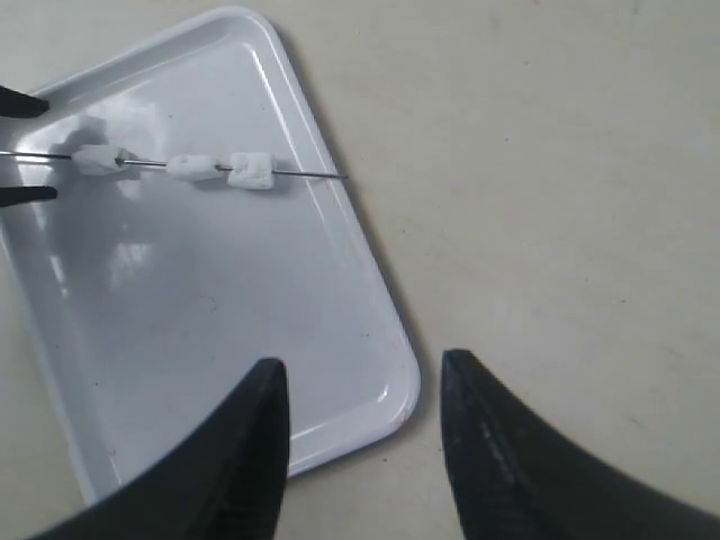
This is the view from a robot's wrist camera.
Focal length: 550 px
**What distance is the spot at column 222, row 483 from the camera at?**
Roughly 7.2 cm

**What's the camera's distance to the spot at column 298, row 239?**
Roughly 32.2 cm

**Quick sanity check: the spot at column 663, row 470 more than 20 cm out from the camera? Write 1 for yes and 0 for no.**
1

